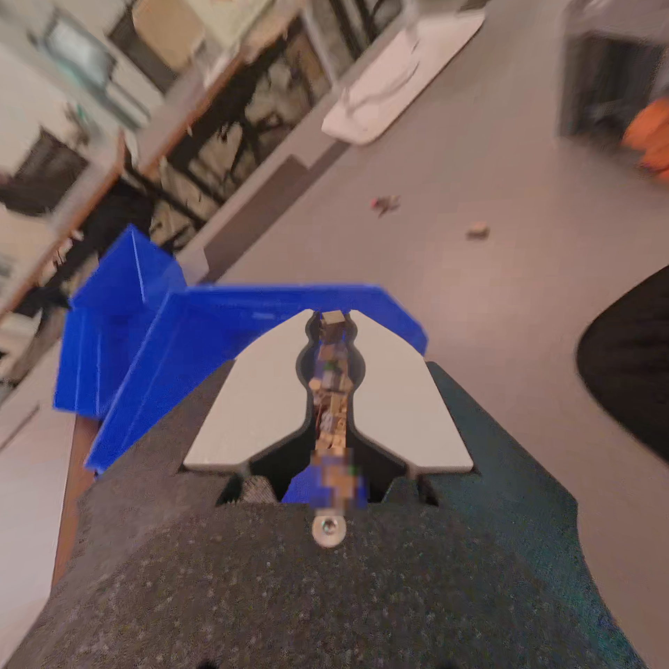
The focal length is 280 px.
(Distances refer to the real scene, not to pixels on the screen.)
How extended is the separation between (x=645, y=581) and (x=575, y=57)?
0.34 metres

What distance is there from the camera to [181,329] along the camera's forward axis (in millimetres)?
347

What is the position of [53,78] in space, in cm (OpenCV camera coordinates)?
(-305.0, -277.4, 304.3)

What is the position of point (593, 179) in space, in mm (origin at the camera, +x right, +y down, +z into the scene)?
(214, -128, 232)

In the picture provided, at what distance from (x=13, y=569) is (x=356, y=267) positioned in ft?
1.96

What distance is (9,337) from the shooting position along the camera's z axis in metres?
3.81

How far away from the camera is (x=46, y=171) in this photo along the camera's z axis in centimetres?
182.2

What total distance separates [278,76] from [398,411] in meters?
3.67

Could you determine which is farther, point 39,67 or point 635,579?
point 39,67

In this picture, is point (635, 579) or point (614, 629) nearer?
point (614, 629)

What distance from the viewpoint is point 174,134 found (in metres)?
1.30

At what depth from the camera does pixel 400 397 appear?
8.1 cm

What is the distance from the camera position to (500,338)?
0.23 m

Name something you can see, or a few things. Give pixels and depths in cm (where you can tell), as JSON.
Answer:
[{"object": "small tan brick", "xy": [332, 317], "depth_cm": 13.2}, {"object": "blue bin", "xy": [152, 325]}]

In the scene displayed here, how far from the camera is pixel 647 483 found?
6.20 inches

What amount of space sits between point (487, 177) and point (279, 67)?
3543 mm

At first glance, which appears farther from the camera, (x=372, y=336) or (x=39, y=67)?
(x=39, y=67)

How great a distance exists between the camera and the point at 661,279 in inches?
6.81
